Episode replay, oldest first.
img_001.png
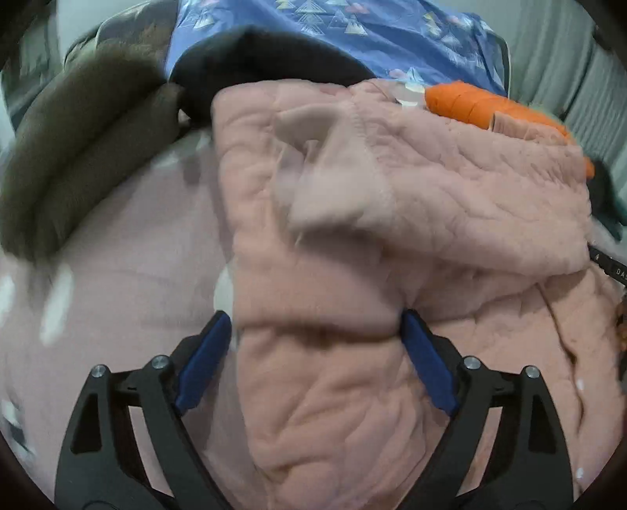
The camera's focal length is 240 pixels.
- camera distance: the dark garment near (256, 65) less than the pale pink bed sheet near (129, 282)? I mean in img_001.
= no
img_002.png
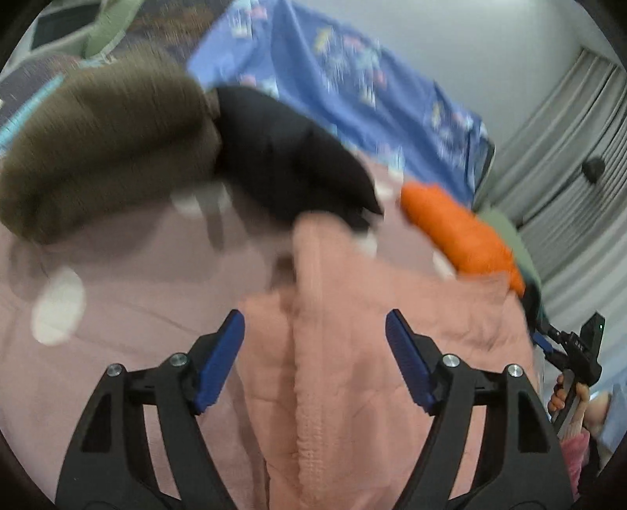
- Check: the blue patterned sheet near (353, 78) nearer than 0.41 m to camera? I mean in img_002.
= no
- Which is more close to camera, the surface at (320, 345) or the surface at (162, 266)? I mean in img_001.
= surface at (320, 345)
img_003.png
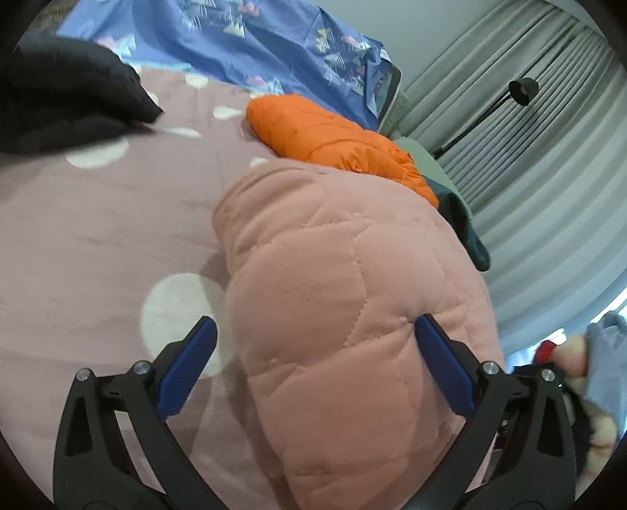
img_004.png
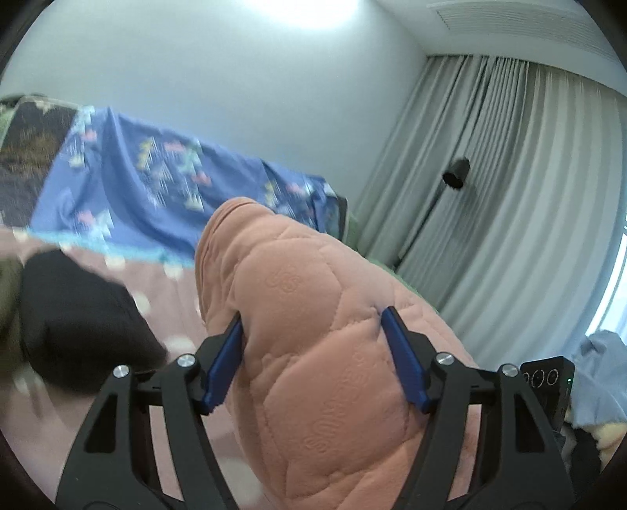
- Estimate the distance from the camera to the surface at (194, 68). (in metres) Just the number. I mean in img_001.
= 0.134
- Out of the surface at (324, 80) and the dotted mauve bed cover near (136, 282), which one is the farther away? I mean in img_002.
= surface at (324, 80)
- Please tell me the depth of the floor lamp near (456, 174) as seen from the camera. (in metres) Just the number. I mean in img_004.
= 0.970
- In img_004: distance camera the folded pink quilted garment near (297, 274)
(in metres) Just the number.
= 0.111
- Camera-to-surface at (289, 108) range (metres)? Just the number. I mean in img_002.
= 0.191
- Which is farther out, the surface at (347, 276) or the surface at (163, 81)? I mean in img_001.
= surface at (163, 81)
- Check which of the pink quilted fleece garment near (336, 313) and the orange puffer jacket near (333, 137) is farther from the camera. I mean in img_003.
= orange puffer jacket
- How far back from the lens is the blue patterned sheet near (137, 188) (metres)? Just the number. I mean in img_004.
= 0.721
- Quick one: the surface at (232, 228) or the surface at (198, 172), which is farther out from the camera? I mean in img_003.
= surface at (198, 172)
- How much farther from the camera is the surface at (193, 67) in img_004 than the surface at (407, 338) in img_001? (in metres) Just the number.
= 0.707
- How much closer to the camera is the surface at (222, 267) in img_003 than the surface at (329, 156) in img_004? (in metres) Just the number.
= 1.252
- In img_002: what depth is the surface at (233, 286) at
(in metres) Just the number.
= 0.183
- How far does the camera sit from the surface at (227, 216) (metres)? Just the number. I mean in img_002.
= 0.221
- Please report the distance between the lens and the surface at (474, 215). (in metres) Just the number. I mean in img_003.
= 0.989
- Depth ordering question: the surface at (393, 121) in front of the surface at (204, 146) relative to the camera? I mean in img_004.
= no
